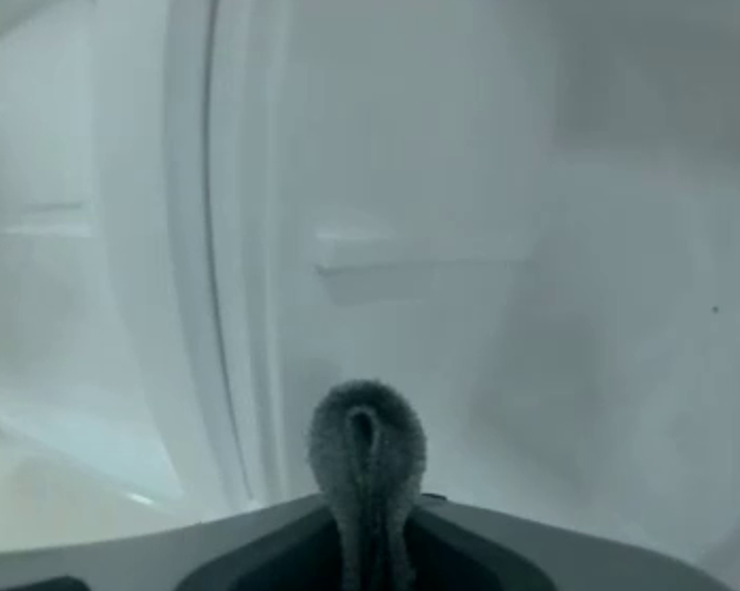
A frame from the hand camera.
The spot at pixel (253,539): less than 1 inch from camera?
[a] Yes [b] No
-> b
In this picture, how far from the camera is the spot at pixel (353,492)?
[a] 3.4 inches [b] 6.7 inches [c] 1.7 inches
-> a
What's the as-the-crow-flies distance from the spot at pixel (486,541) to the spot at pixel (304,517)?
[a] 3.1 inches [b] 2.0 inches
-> b
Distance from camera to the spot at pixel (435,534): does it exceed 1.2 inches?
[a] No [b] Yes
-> b
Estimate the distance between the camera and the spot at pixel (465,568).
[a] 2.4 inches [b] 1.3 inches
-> a
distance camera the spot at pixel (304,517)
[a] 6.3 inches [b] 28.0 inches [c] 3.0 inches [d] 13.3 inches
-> c
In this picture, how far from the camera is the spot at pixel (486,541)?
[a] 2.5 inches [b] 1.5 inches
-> a
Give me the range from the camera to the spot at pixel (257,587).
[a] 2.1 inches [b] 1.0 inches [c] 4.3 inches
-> a
